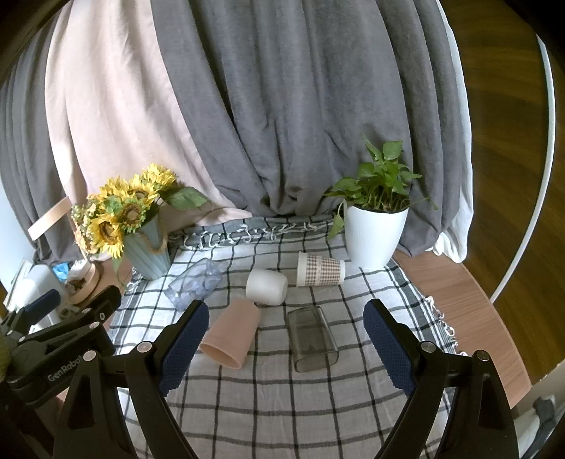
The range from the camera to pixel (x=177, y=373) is 6.9 cm.
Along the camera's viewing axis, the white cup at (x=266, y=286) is 38.6 cm out.
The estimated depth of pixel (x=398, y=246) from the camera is 51.7 cm.
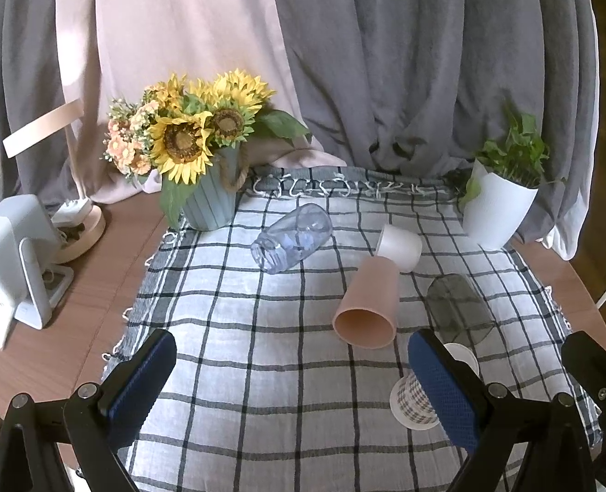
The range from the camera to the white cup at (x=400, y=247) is 39.5 cm.
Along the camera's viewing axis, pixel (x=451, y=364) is 8.0 cm out.
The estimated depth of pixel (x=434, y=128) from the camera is 47.7 cm.
